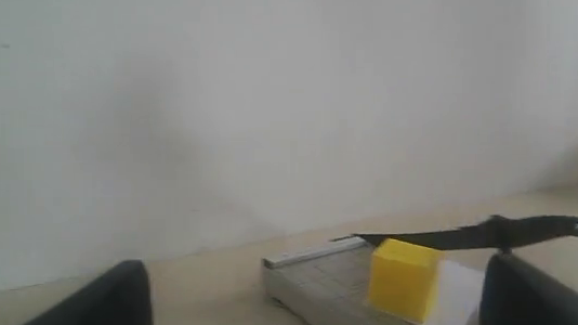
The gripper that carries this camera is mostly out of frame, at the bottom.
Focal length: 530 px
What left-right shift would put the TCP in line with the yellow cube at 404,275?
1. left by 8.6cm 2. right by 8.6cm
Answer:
2
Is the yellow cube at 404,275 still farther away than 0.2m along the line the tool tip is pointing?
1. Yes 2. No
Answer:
1
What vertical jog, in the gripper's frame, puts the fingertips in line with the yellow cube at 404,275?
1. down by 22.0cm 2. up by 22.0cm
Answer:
1
